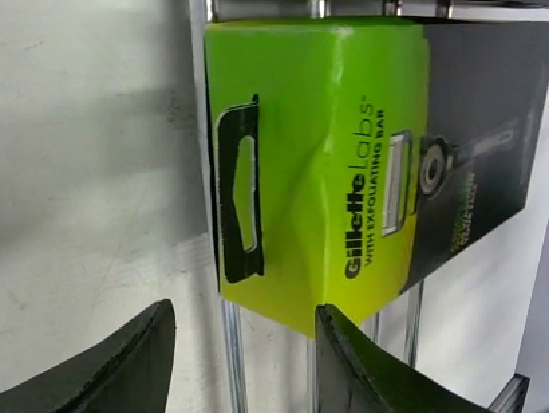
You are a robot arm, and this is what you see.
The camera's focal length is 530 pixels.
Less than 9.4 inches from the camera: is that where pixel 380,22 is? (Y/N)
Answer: Y
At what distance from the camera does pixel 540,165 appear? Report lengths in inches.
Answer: About 24.7 inches
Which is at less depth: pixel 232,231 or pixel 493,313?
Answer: Pixel 232,231
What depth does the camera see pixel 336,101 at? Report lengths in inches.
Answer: About 5.9 inches
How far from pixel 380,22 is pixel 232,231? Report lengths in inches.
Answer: About 3.1 inches
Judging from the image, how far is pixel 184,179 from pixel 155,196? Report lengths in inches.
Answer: About 0.6 inches
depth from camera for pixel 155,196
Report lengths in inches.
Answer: About 8.2 inches
